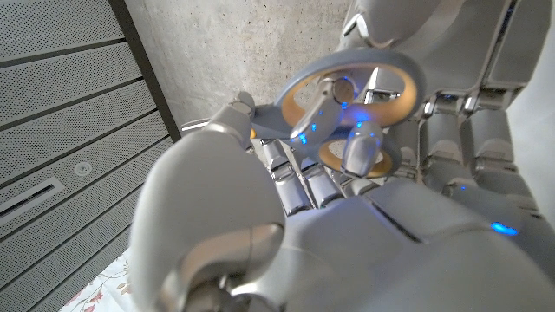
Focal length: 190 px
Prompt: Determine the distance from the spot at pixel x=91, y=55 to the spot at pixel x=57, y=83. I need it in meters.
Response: Looks like 0.206 m.

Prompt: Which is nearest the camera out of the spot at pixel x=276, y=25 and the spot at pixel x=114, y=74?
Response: The spot at pixel x=276, y=25 is nearer.

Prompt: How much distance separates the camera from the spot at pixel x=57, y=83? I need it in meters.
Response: Close to 0.942 m.

